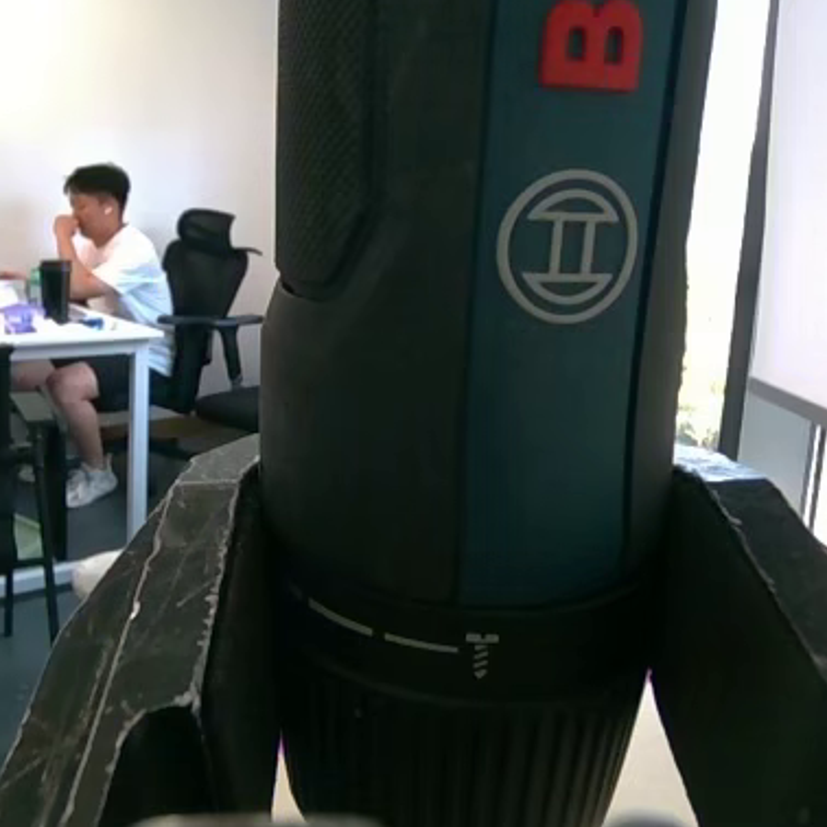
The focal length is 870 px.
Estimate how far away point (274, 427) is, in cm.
7.7
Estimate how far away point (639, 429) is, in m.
0.07
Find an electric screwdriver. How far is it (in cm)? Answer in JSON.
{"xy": [497, 18], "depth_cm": 6.0}
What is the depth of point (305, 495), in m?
0.07
